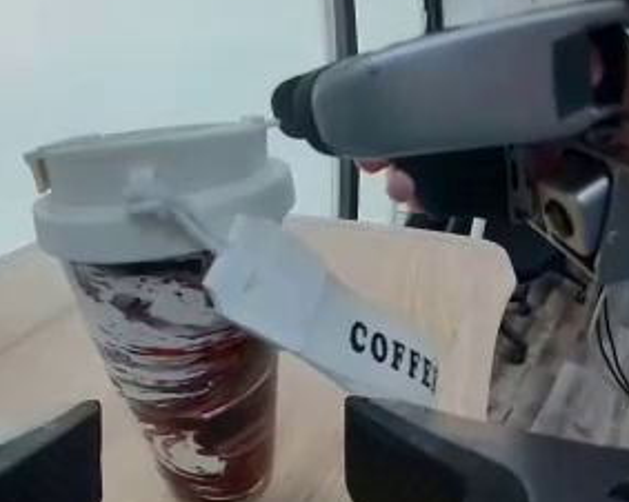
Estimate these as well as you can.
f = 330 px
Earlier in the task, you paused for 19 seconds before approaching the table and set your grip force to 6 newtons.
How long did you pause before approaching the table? 19 seconds
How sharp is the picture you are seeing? Rather soft and slightly blurry
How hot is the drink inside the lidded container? I can't tell its temperature from a photo, or even whether there is a drink inside.
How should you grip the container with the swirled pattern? Close your jaws gently around its body and keep it upright in case there is liquid inside.
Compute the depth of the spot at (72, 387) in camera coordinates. About 214 millimetres
